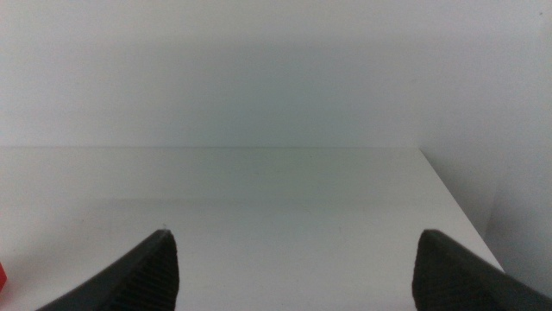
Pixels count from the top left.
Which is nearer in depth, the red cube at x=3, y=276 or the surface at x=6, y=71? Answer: The red cube at x=3, y=276
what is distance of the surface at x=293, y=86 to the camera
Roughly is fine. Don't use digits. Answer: Twenty-five inches
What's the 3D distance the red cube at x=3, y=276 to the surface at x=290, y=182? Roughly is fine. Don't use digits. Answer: Fourteen inches
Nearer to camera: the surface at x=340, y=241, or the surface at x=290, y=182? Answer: The surface at x=340, y=241
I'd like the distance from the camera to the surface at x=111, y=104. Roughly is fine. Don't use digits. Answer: Twenty-six inches
